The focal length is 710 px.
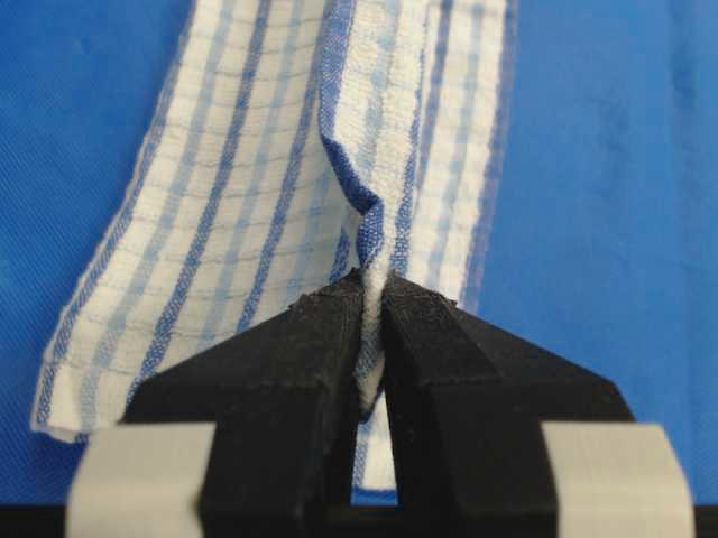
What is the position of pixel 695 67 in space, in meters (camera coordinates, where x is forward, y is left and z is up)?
(0.306, -0.150, 0.085)

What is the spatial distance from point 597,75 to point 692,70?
0.146ft

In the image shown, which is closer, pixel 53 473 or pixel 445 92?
pixel 53 473

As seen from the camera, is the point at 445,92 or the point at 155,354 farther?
the point at 445,92

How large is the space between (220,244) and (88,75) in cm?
9.0

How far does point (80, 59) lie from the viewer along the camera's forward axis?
0.28 metres

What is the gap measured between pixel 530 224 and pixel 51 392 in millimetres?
173

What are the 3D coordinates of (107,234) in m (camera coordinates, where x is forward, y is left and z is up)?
(0.243, 0.081, 0.010)

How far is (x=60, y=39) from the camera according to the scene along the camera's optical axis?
28.0 centimetres

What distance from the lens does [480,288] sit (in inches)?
9.91

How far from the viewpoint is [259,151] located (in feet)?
0.87

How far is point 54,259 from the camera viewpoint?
0.24m

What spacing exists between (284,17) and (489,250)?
0.422ft

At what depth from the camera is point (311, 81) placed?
0.920 ft

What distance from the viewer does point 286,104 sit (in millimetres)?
275

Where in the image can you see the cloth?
(371, 201)

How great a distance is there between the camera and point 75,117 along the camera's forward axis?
266mm
